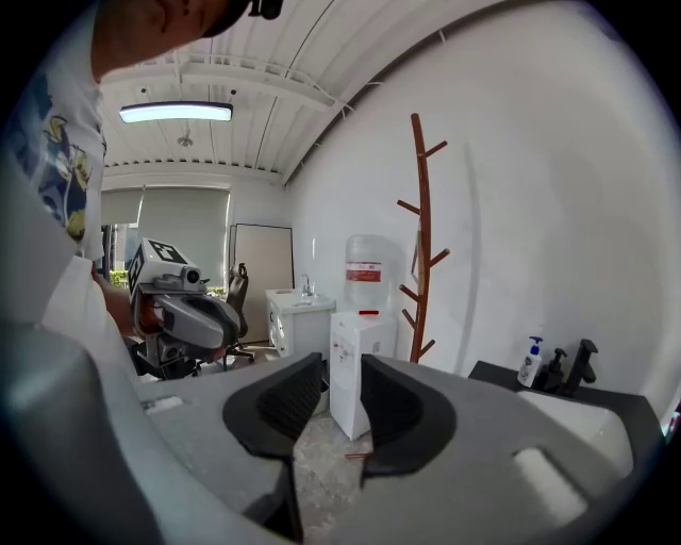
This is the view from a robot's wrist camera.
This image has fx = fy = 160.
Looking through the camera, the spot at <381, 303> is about eighty-five centimetres away.
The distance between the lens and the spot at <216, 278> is two hundred forty-five centimetres.
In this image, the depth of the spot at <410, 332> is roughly eighty-two centimetres.
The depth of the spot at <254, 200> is two hundred seventy-three centimetres.
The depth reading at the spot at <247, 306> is two hundred nineteen centimetres.
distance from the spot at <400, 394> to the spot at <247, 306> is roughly two hundred sixty centimetres
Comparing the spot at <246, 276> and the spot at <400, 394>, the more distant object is the spot at <246, 276>.
